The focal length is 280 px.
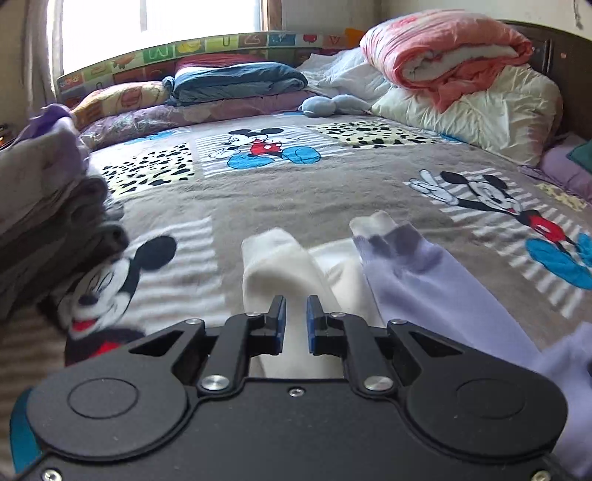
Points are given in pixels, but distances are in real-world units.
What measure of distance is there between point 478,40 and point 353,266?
35.80 inches

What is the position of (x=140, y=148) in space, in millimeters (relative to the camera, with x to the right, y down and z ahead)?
(-482, -277, 714)

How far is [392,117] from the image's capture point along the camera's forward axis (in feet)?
2.749

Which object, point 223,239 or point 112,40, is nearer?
point 223,239

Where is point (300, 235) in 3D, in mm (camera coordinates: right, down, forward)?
(3, -4, 307)

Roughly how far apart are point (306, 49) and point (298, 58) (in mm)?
82

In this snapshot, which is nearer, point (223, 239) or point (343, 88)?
point (223, 239)

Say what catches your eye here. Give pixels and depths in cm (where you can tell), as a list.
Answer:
- rolled pink quilt [444, 48]: 60.8 cm
- grey cartoon-print blanket [333, 192]: 38.7 cm
- folded blue blanket [237, 80]: 94.7 cm
- cream-white garment [281, 266]
- white pillow [481, 111]: 59.0 cm
- lavender garment [426, 274]: 23.2 cm

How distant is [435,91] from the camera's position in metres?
0.692

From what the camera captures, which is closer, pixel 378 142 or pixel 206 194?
pixel 206 194

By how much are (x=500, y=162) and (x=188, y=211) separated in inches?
27.33

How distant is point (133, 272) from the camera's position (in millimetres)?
257

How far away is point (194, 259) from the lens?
27.4cm

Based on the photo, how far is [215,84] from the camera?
920 mm

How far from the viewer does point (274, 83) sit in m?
1.005

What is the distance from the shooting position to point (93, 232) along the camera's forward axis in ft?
0.880

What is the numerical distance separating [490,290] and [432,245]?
0.079m

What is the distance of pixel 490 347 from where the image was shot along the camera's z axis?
0.159 meters
